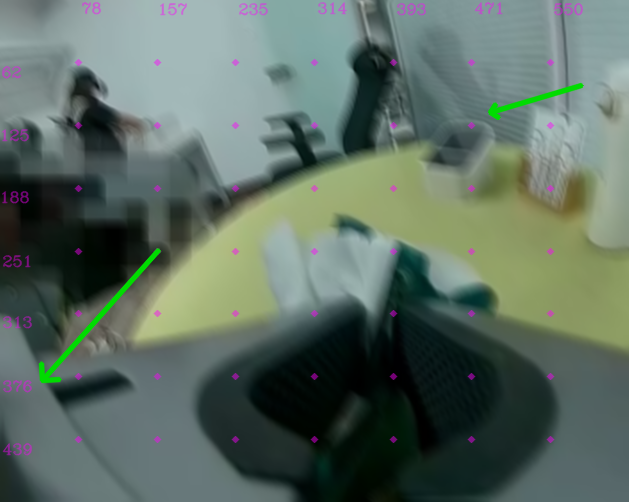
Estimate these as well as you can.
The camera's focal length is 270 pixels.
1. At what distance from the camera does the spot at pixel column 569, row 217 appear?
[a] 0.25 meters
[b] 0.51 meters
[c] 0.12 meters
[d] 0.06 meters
[a]
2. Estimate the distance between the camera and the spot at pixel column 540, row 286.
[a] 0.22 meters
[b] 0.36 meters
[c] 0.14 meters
[a]
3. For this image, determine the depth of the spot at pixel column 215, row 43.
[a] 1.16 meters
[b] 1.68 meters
[b]
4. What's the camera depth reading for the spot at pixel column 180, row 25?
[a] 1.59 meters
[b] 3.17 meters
[a]
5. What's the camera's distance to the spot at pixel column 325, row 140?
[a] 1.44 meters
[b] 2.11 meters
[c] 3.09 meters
[b]
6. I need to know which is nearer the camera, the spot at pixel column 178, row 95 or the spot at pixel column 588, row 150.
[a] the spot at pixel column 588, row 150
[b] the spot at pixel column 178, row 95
[a]
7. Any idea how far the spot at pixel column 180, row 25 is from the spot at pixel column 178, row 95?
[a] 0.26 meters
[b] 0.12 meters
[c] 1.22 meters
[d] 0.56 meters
[d]
